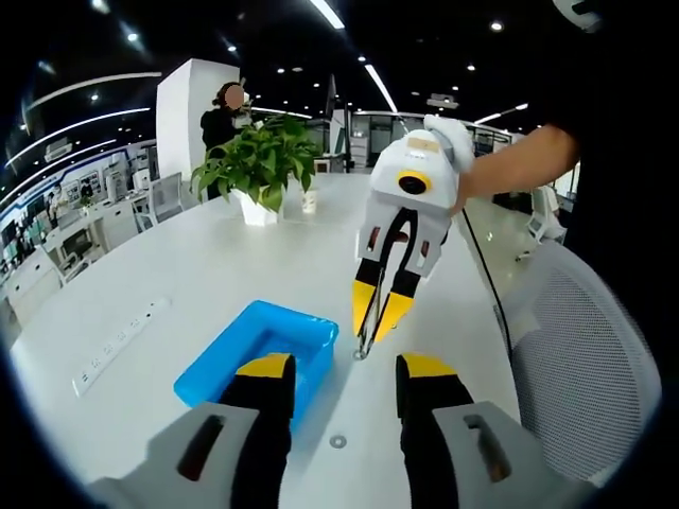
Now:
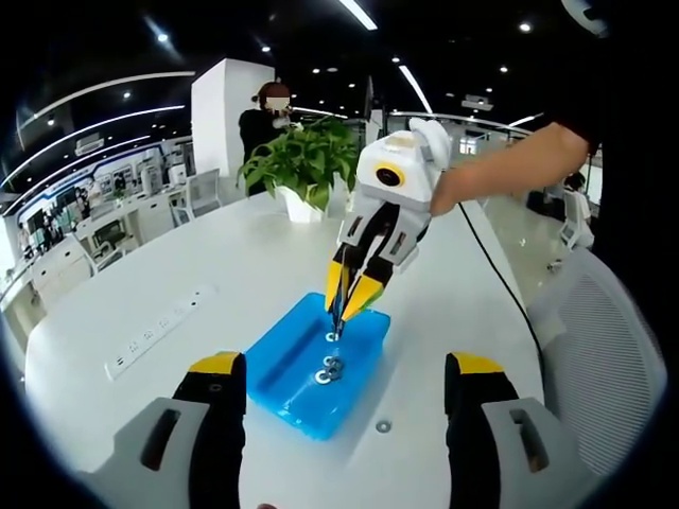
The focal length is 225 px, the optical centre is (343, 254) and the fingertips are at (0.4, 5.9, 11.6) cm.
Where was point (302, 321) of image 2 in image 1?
[249, 332]
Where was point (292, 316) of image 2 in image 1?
[236, 327]
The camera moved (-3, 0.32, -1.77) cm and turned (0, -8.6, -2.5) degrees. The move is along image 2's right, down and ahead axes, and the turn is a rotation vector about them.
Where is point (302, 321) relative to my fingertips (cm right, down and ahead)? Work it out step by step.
In image 1: (249, 332)
Lens distortion: too large to triangulate
Depth by eye: about 29.7 cm
Right of the camera: about -5.6 cm
Down from the camera: about 9.3 cm
From the fingertips = (right, down, depth) - fingertips = (-5.6, 9.3, 29.7) - (0.4, 5.9, 11.6) = (-6.0, 3.4, 18.1) cm
Between the fingers? no
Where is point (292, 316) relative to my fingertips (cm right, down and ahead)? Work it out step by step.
In image 1: (236, 327)
Lens distortion: too large to triangulate
Depth by eye: about 27.6 cm
Right of the camera: about -6.6 cm
Down from the camera: about 7.9 cm
From the fingertips = (right, down, depth) - fingertips = (-6.6, 7.9, 27.6) - (0.4, 5.9, 11.6) = (-7.0, 2.0, 16.0) cm
Between the fingers? no
